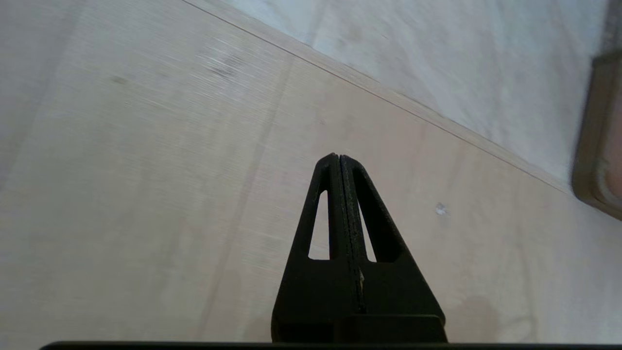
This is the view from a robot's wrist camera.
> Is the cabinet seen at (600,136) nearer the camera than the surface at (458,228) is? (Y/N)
N
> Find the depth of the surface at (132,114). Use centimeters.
23.1
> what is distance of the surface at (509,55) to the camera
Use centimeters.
38.3
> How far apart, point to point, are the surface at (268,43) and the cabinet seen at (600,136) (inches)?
18.2
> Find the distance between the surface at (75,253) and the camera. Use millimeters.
219
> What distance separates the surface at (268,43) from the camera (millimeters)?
268
